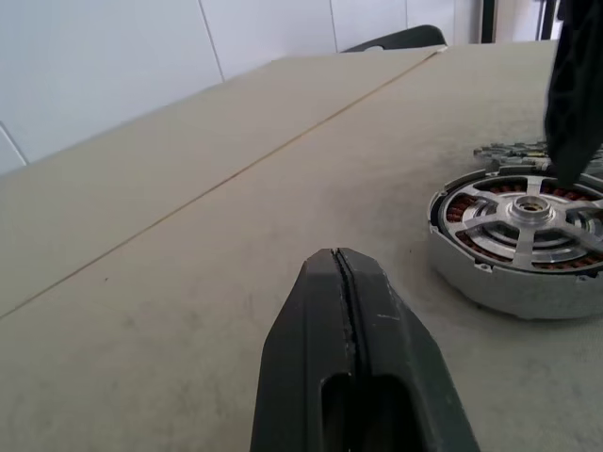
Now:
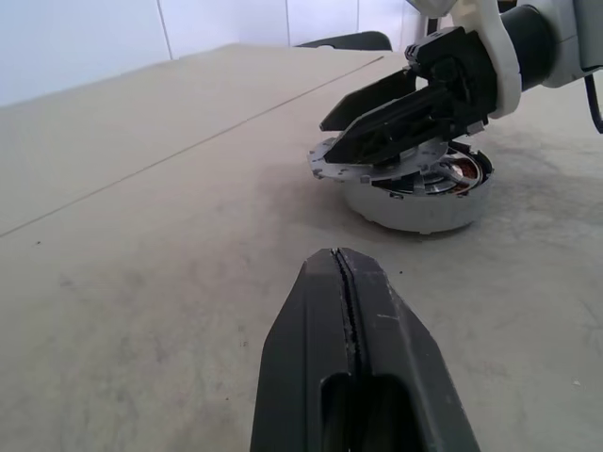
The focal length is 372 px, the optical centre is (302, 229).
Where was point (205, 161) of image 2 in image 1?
[258, 184]
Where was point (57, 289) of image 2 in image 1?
[121, 329]
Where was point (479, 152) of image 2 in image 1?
moved
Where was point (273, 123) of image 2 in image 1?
[325, 138]
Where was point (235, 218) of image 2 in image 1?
[290, 247]
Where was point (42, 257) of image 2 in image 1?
[108, 295]
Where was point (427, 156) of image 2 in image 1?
moved
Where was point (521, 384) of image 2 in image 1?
out of view
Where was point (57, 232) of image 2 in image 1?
[121, 267]
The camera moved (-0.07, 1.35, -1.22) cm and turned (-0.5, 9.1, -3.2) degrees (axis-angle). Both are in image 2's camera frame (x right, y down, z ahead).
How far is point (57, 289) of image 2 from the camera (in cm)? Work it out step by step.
Match in image 1: (121, 329)
Lens distortion: small
With the camera's turn undone = (121, 329) rotated by (0.5, -9.1, 3.2) degrees = (36, 322)
Parallax in y = 322 - 289 = 33 px
Pixels from centre = 322 - 229 = 93 px
Depth = (focal length × move down - pixels from centre × move ahead) / parallax = (372 × 1.35 - 93 × (-1.22)) / 33 = (502.2 - (-113.46)) / 33 = 615.66 / 33 = 18.7 cm
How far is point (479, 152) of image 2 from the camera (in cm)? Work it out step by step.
Match in image 1: it moved, so can't triangulate
Depth ≈ 21.9 cm
